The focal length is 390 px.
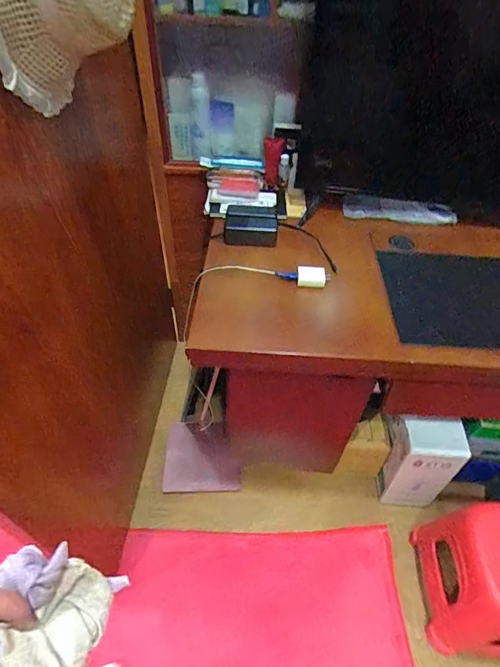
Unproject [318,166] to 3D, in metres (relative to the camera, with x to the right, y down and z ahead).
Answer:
(0.177, -0.433, 1.019)

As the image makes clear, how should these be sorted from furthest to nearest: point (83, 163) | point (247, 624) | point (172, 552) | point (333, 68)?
point (172, 552), point (247, 624), point (333, 68), point (83, 163)

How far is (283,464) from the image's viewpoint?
4.137 feet

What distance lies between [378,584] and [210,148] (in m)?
1.32

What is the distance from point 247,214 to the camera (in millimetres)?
966

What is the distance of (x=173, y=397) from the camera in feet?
5.40

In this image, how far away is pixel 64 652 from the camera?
0.43 meters

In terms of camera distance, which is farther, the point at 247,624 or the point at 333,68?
the point at 247,624

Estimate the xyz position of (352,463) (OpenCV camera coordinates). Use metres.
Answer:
(0.309, 0.393, 1.193)

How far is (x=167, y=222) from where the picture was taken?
4.268ft

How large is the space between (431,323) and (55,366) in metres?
0.93

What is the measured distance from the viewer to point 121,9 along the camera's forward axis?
0.52 m

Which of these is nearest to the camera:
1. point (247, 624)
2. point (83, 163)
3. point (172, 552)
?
point (83, 163)

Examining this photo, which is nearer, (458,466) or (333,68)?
(333,68)

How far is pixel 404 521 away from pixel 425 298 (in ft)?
2.27

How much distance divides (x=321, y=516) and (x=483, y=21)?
1.29 m

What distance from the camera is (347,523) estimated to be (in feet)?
4.02

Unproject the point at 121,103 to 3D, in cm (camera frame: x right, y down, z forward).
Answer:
(-24.8, -44.3, 75.7)

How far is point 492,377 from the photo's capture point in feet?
2.40

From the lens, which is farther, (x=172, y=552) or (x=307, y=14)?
(x=172, y=552)

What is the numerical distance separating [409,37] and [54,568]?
1.13 m

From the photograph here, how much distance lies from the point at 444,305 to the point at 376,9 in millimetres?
680

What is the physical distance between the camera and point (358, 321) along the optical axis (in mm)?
1080
